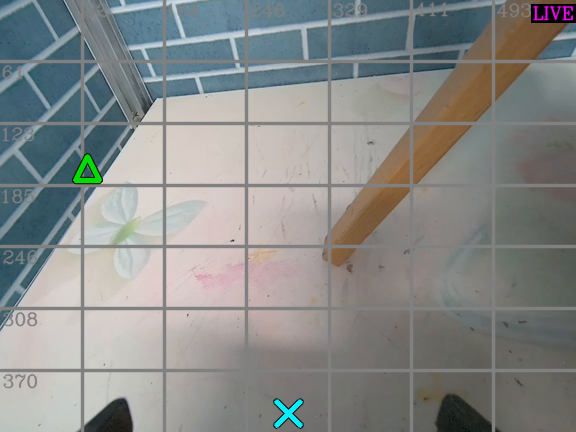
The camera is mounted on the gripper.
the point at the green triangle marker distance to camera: 14.9 in
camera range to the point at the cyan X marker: 6.1 in
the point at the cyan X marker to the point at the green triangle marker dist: 14.2 in
